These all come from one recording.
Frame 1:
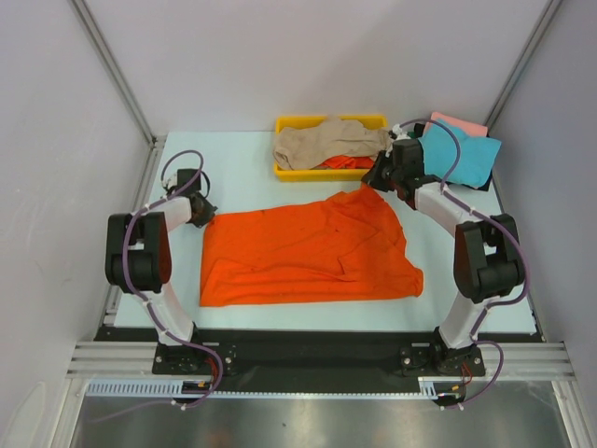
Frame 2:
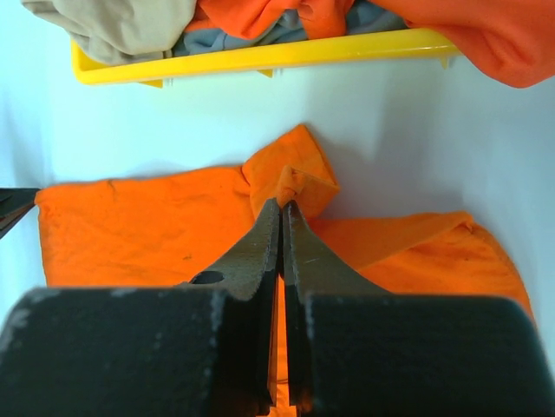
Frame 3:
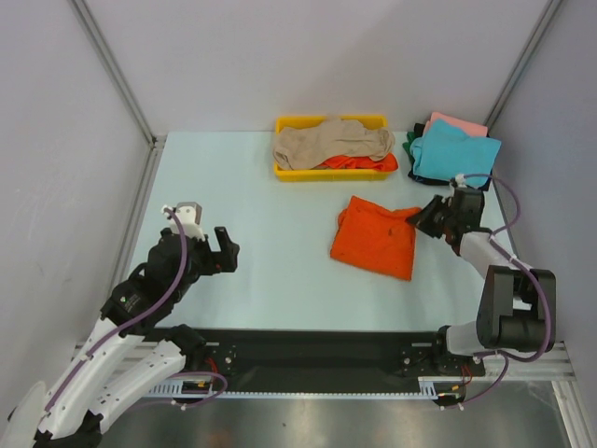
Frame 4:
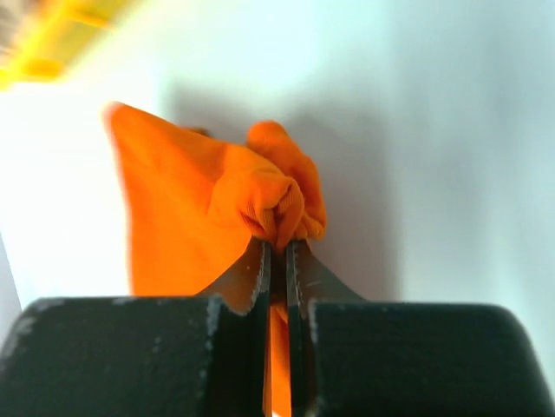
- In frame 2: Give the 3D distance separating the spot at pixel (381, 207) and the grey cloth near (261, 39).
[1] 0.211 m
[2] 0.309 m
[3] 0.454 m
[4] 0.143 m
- [4]
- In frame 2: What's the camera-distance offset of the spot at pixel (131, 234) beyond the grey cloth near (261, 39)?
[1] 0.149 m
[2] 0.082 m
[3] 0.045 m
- [1]
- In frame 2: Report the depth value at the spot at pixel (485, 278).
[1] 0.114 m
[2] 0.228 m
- [2]
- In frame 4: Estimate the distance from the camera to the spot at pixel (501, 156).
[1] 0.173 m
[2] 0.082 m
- [1]
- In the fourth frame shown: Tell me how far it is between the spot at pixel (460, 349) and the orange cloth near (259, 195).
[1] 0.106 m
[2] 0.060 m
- [1]
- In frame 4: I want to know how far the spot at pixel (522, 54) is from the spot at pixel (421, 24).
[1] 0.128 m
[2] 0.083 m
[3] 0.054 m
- [3]
